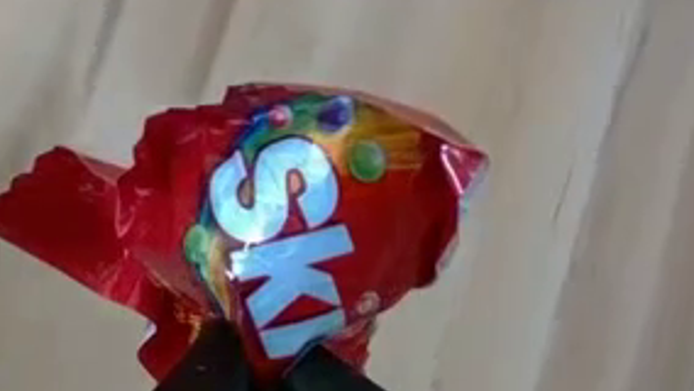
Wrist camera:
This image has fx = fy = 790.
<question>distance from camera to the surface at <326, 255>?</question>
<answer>I'd say 9.6 cm.</answer>
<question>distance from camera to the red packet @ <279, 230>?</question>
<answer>I'd say 9.5 cm.</answer>
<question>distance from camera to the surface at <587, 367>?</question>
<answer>I'd say 37.3 cm.</answer>
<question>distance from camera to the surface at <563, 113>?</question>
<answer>I'd say 38.1 cm.</answer>
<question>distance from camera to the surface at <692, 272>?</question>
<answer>I'd say 39.8 cm.</answer>
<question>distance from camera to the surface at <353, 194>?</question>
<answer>I'd say 9.8 cm.</answer>
